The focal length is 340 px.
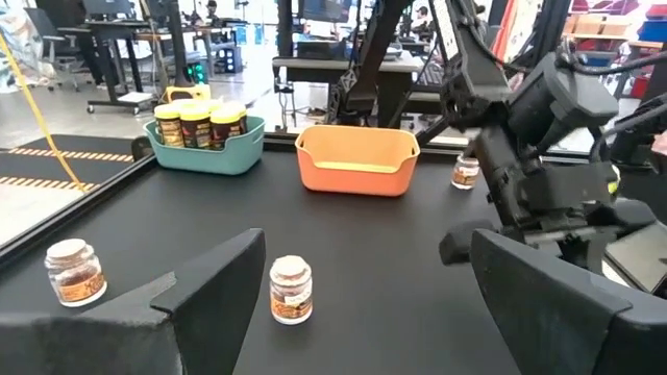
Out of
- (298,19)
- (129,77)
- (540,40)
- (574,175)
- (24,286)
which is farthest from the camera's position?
(129,77)

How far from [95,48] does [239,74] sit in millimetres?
1768

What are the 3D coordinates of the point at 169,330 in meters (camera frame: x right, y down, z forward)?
(-0.031, 0.026, 0.062)

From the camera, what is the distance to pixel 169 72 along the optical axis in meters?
4.085

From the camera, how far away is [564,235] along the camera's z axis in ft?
1.010

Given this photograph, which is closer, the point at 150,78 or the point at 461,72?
the point at 461,72

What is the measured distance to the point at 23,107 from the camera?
3.931 m

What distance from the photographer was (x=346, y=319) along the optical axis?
1.121ft

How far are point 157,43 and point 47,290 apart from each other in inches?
166.07

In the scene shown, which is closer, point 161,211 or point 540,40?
point 161,211

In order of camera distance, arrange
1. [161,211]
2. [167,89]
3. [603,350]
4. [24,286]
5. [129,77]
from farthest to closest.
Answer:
[129,77], [167,89], [161,211], [24,286], [603,350]

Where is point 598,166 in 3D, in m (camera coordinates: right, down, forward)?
(0.216, -0.020, 0.275)

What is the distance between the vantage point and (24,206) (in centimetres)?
205.7

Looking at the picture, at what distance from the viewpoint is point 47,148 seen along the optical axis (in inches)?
113.80

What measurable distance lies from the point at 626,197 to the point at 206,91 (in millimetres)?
3863

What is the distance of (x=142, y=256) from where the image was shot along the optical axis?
41.5cm

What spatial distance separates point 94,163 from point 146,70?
7.101ft

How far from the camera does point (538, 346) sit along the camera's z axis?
8.0 centimetres

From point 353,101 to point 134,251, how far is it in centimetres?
47.4

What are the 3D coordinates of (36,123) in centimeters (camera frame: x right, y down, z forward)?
(-310.6, -69.9, 346.5)

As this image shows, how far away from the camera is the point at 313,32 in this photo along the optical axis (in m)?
1.099

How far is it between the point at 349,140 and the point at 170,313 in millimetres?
610

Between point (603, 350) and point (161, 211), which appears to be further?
point (161, 211)
